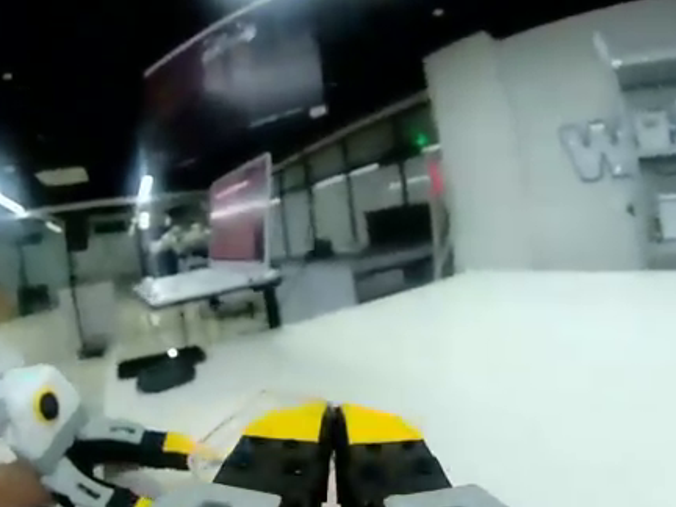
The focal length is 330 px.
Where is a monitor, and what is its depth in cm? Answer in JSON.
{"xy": [241, 194], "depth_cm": 74.6}
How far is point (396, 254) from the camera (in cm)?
253.7
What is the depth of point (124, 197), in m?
3.935
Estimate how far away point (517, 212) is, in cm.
227.9
